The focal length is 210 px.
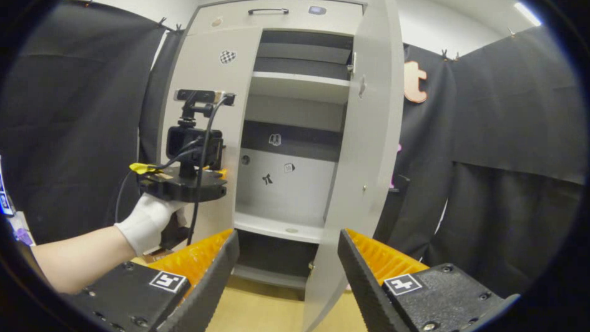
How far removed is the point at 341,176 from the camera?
1.390 feet

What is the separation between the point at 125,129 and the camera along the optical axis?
31.87 inches

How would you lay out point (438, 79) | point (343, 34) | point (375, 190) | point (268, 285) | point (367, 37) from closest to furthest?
point (375, 190), point (367, 37), point (343, 34), point (268, 285), point (438, 79)

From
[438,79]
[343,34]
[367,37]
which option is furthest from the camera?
[438,79]

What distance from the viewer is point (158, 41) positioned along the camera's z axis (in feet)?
2.54

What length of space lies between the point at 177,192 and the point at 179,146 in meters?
0.08

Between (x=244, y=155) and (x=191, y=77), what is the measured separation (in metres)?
0.45

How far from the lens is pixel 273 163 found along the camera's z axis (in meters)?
0.82

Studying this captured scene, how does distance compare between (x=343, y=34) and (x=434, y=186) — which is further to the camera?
(x=434, y=186)

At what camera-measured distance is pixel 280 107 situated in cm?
75.8

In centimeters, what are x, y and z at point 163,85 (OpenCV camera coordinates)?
(-76.5, -52.0, 88.7)

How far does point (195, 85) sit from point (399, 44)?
1.573ft

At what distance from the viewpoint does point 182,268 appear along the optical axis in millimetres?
84

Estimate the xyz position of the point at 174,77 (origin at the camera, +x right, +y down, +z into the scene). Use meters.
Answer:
(-0.340, -0.279, 0.437)

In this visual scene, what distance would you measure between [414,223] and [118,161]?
177.3 cm

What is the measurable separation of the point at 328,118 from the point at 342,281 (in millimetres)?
650

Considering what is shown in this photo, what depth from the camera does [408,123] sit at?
3.028 feet

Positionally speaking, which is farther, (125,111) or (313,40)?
(125,111)

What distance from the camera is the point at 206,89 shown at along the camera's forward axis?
1.445 feet

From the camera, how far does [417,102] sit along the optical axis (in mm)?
905

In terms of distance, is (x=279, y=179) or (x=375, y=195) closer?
(x=375, y=195)

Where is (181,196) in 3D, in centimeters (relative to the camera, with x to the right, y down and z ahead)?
(-14.3, 4.5, 22.2)

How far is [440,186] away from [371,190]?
3.509ft
